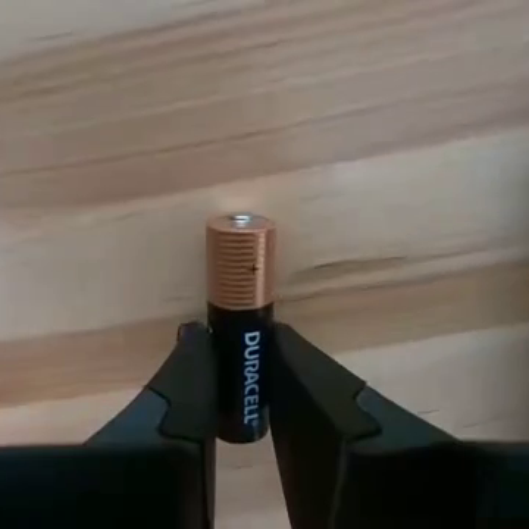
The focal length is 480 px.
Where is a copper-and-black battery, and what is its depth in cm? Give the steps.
Location: (241, 234)
Endpoints: (241, 213), (241, 443)
Size in the image = 443 − 213 = 230 px
Physical size ≈ 4.8 cm
Distance from the camera = focal length × physical size / size in the image = 480 × 4.8 / 230 = 10.0 cm
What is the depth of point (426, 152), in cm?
9.4
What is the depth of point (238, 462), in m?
0.118
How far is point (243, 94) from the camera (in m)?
0.090
